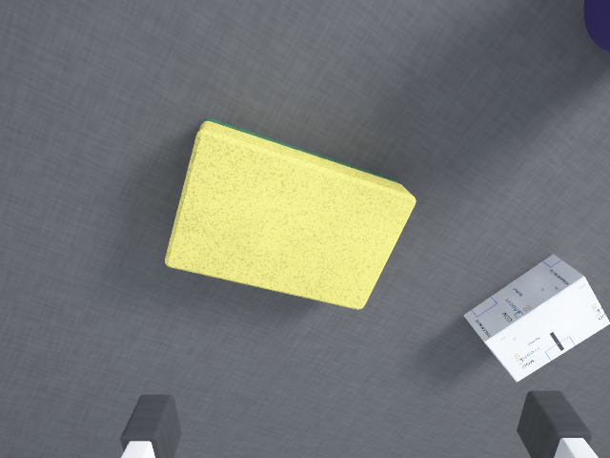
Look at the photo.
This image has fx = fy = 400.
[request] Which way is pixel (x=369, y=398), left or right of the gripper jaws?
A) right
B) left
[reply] A
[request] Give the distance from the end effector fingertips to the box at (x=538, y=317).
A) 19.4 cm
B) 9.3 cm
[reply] A
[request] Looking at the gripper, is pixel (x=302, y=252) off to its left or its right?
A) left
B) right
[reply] A
